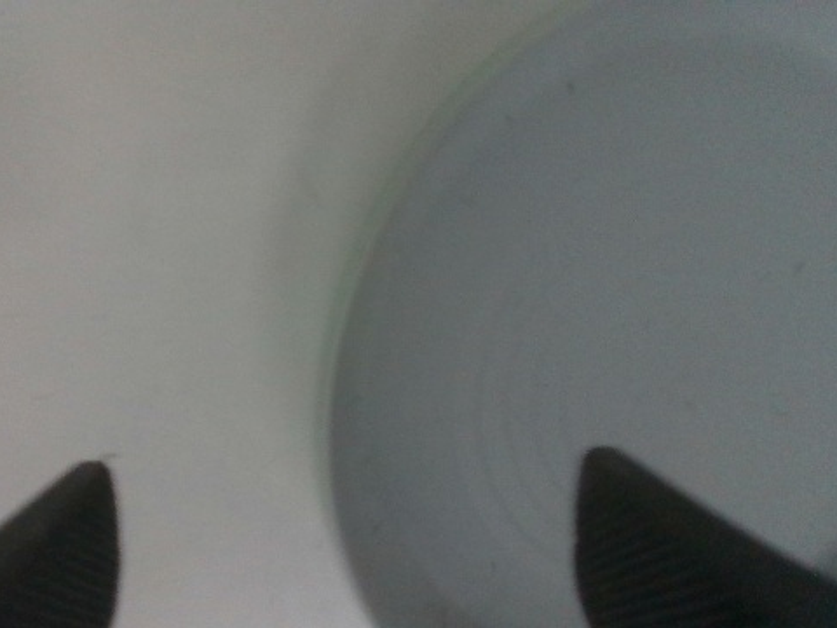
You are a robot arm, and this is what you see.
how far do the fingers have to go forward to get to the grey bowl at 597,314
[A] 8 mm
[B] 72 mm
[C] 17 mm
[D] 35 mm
B
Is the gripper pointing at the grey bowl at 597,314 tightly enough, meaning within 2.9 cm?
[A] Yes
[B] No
B
